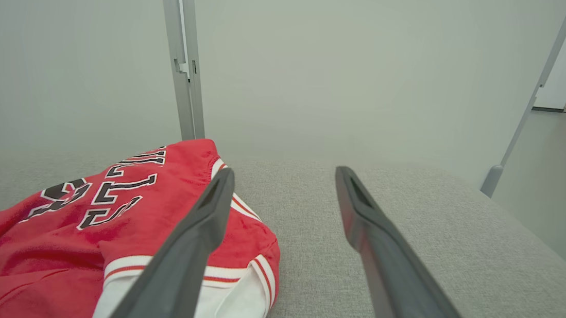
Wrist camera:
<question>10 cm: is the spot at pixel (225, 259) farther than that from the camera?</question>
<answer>Yes</answer>
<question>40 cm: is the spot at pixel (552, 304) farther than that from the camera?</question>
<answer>No</answer>
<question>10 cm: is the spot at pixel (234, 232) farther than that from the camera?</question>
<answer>Yes</answer>
